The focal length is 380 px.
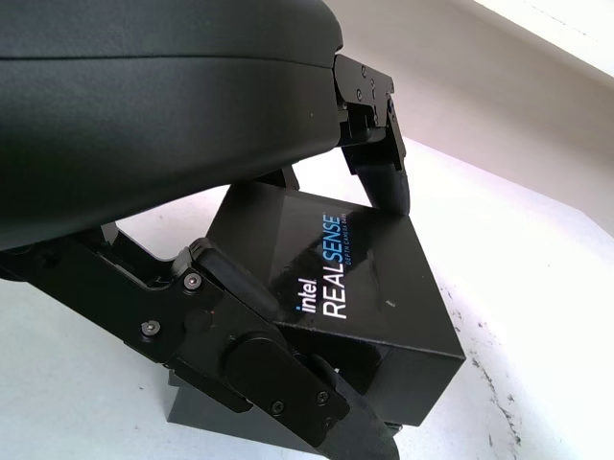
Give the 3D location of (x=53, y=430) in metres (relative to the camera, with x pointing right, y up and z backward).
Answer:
(-0.083, -0.067, -0.122)

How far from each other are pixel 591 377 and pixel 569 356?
0.020 meters

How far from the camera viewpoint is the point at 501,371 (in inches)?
10.36

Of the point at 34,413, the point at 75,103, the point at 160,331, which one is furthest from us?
the point at 34,413

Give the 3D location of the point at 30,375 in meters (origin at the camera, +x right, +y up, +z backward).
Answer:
(-0.098, -0.053, -0.133)

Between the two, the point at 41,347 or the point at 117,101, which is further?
the point at 41,347

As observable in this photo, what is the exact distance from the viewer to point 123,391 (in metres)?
0.140

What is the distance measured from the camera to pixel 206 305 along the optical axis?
0.254 ft

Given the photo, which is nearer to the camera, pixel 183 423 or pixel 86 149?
pixel 86 149

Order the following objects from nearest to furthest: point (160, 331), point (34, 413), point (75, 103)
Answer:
point (75, 103) < point (160, 331) < point (34, 413)

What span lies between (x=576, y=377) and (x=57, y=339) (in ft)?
1.170

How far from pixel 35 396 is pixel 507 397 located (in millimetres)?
260

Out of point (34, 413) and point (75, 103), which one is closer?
point (75, 103)

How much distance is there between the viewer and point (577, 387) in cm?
28.8

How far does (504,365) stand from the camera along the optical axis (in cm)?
26.9

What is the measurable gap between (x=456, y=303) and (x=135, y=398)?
24.8 cm

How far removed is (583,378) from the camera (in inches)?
11.90

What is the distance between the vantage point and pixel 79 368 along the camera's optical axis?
141mm

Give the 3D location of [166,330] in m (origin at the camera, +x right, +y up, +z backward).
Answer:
(-0.028, -0.021, -0.075)

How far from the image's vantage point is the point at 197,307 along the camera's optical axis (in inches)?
3.02

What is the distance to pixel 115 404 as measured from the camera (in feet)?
0.446

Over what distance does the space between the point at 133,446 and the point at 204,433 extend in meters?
0.025
